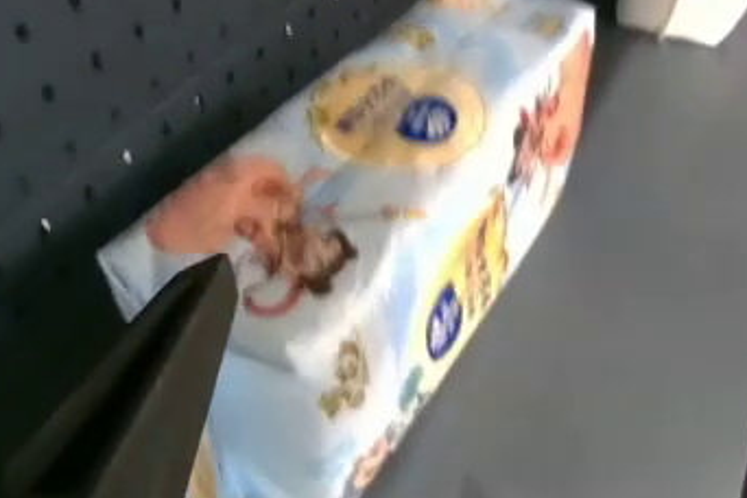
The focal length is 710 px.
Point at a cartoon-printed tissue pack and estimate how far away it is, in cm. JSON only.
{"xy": [370, 206], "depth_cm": 21.3}
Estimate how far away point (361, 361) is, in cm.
20.2
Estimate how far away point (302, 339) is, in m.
0.181
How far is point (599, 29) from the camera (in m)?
0.495
